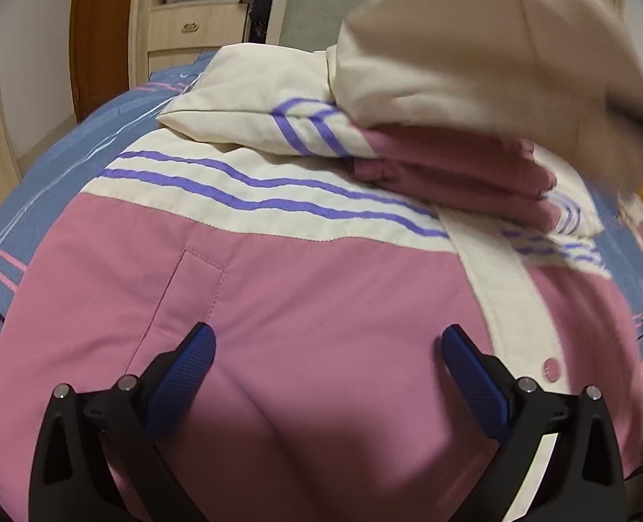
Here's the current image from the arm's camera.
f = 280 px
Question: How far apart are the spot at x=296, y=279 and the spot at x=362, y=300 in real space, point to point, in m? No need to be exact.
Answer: Around 0.03 m.

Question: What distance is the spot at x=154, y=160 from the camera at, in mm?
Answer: That's 141 mm.

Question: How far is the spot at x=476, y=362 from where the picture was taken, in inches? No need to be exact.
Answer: Maybe 3 in.

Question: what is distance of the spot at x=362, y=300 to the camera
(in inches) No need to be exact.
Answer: Somewhere near 4 in.

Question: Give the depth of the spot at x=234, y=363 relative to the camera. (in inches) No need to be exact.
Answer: Close to 4 in.

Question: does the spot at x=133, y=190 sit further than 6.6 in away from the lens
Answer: No

